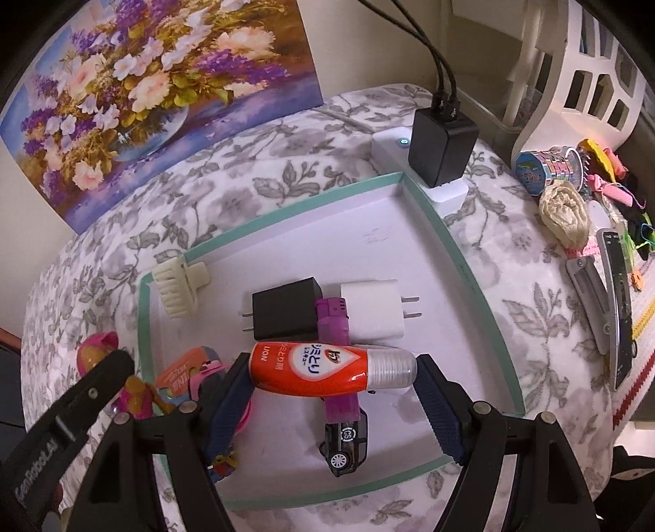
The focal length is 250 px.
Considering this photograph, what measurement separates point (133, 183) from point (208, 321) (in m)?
0.349

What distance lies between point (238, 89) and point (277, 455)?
1.465ft

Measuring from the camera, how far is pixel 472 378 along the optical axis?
0.166 m

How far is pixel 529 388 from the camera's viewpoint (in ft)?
0.504

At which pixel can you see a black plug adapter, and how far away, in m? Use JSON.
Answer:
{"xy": [287, 309], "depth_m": 0.177}

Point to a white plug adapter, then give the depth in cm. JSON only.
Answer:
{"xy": [375, 309], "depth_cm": 17.0}

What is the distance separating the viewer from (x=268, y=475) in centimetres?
15.9

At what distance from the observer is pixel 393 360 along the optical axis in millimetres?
108

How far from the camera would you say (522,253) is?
0.197 meters

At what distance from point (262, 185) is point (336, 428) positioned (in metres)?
0.257

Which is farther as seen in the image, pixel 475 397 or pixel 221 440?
pixel 475 397

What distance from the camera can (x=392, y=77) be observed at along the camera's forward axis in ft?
1.111

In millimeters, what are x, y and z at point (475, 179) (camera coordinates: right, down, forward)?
(165, -126, 236)

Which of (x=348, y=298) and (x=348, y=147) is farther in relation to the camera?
(x=348, y=147)

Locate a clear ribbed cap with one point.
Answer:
[392,368]

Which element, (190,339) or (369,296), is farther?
(190,339)

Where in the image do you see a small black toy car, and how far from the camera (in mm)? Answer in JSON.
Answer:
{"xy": [346, 444], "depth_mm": 137}

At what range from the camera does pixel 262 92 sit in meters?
0.280

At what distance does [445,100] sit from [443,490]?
0.300m

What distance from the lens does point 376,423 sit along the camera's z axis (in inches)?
6.53

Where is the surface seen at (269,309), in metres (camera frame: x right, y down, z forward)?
(-0.046, 0.015, 0.181)
